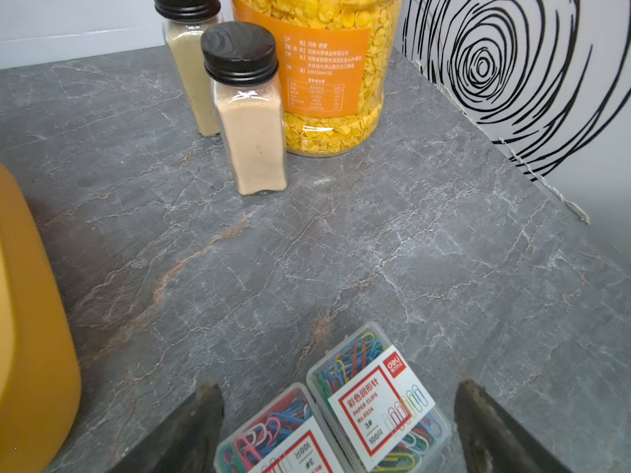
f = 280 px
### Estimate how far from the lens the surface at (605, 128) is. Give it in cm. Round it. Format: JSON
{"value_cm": 24}

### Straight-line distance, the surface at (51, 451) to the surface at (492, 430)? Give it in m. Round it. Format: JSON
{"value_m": 0.19}

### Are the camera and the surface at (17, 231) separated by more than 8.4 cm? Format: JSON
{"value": true}

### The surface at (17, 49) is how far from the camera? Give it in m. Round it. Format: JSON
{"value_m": 0.34}

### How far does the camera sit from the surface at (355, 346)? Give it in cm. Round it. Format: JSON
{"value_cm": 16}

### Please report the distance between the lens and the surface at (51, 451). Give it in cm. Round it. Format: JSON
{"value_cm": 14}

